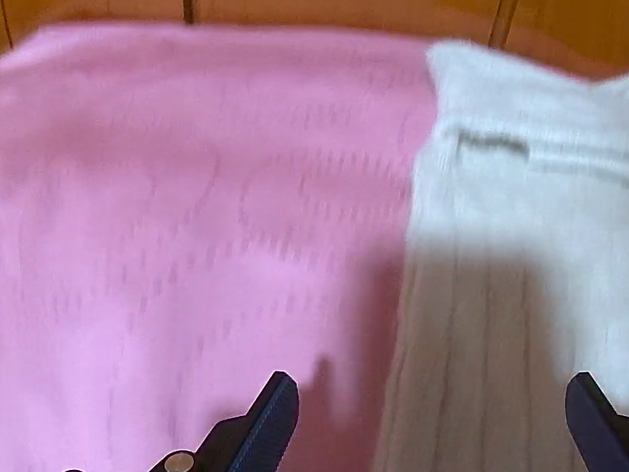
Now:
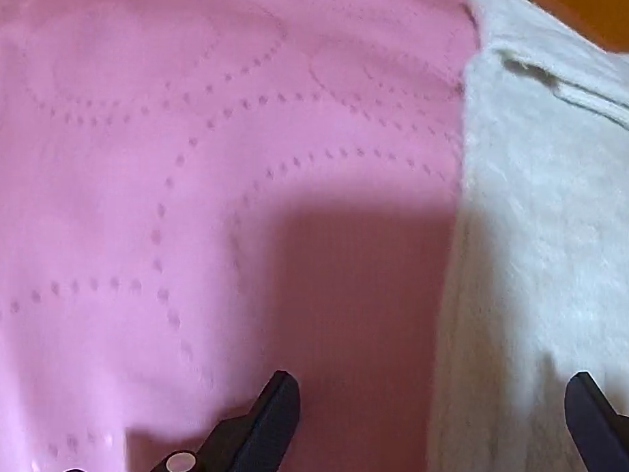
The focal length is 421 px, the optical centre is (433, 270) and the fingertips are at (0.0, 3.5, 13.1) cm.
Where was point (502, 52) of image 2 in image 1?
[455, 131]
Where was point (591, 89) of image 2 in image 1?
[566, 146]
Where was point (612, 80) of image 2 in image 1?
[588, 129]
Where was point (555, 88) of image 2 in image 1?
[526, 155]
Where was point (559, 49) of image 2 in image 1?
[522, 107]
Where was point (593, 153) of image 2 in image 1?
[571, 227]
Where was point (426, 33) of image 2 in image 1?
[376, 124]
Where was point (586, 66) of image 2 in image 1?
[555, 120]
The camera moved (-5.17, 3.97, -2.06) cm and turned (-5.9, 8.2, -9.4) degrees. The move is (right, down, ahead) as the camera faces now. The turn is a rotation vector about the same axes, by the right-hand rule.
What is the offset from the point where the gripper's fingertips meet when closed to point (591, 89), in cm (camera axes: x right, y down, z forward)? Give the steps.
Match in image 1: (566, 146)
Lens distortion: too large to triangulate
Depth by eye ≈ 26.4 cm
Right of the camera ≈ 11.2 cm
Down from the camera ≈ -12.8 cm
Offset = (right, down, depth) - fingertips = (11.2, -12.8, 26.4) - (0.0, 3.5, 13.1) = (11.2, -16.3, 13.3) cm
Between the fingers? no
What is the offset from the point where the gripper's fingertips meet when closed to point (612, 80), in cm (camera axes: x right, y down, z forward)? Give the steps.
Match in image 1: (588, 129)
Lens distortion: too large to triangulate
Depth by eye ≈ 27.0 cm
Right of the camera ≈ 13.3 cm
Down from the camera ≈ -14.1 cm
Offset = (right, down, depth) - fingertips = (13.3, -14.1, 27.0) - (0.0, 3.5, 13.1) = (13.3, -17.6, 13.9) cm
Between the fingers? no
